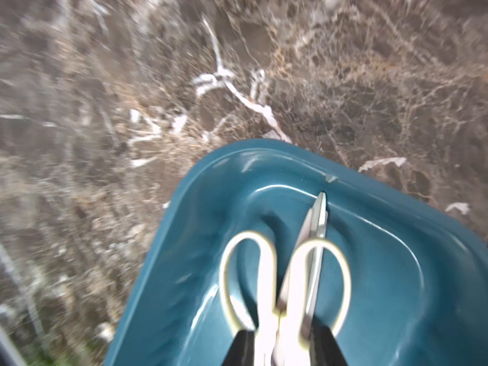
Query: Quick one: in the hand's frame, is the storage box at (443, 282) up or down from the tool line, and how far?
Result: 3.0cm down.
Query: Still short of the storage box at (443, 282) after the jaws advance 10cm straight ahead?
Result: Nope.
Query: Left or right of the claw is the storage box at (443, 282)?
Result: right
